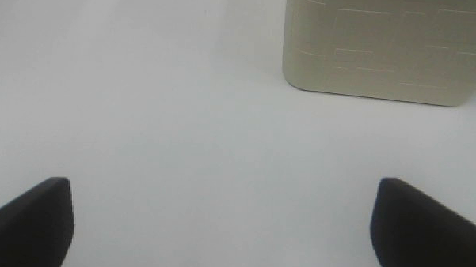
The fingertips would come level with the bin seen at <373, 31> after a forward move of 27.3 cm.
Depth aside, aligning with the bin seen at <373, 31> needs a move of 14.8 cm right and 0.2 cm up.
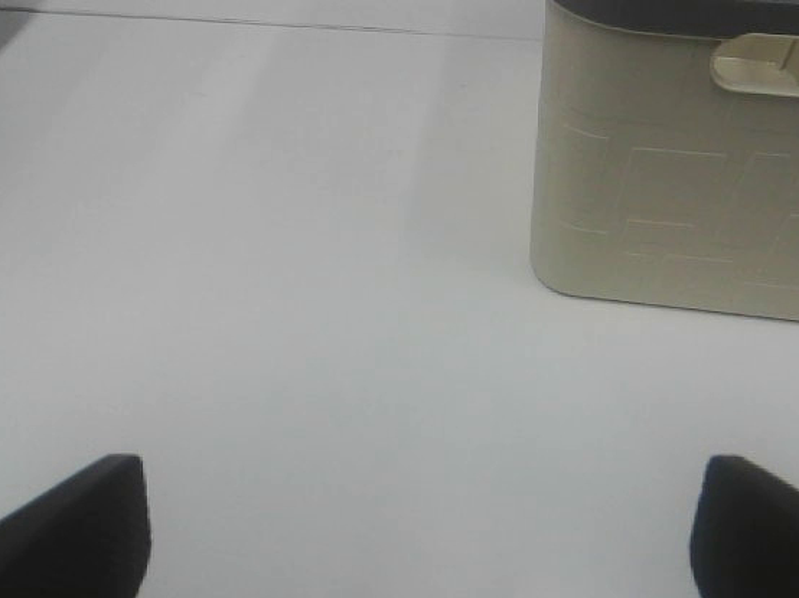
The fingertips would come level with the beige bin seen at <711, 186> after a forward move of 27.1 cm.
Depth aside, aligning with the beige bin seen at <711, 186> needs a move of 15.6 cm right and 0.3 cm up.
